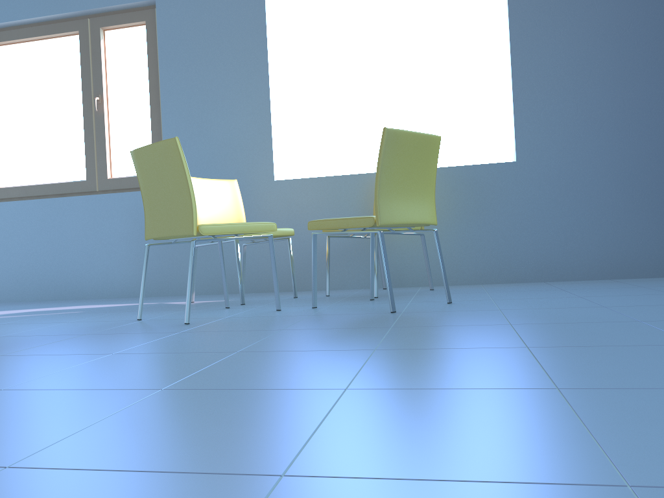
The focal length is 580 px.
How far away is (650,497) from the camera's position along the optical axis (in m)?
0.53

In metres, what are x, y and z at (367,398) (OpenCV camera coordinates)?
(0.06, 0.25, 0.94)

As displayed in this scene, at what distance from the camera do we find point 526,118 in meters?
3.35

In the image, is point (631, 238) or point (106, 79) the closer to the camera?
point (631, 238)

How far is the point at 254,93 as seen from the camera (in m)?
3.69

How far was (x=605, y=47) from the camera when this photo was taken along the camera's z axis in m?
3.26

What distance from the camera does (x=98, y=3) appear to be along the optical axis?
3908mm

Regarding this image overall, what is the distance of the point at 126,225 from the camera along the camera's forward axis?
3.88m

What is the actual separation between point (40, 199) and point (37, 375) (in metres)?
3.12

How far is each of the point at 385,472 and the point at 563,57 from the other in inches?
128

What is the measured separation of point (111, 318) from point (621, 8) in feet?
10.4

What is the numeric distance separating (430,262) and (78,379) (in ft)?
8.26

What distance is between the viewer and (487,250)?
11.1ft

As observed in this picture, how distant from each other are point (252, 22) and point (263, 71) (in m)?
0.33

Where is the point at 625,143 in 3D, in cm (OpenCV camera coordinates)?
(165, -59, 324)

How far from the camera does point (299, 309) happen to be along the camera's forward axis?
8.12ft

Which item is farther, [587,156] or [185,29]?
[185,29]

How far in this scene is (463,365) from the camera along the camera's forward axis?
1161 millimetres

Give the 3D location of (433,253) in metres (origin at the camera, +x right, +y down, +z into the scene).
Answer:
(0.61, 0.03, 3.46)

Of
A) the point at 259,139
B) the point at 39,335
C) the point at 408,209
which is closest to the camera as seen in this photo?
the point at 39,335

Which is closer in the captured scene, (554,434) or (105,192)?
(554,434)

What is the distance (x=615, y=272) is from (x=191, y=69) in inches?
114

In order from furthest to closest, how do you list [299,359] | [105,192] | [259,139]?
[105,192] → [259,139] → [299,359]
